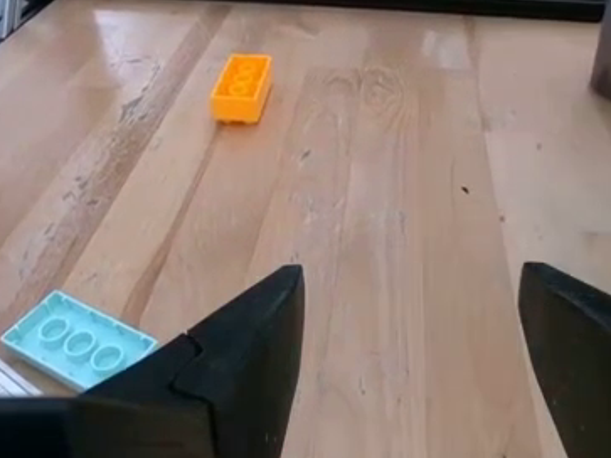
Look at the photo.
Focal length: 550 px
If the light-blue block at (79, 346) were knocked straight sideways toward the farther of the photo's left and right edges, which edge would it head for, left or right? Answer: Right.
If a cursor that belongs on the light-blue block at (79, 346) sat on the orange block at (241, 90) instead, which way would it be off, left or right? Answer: Right.
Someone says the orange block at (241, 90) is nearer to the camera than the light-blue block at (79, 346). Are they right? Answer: No.
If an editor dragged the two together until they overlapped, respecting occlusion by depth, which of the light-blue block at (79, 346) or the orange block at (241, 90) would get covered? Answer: The orange block.
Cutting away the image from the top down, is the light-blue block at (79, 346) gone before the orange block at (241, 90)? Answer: No.
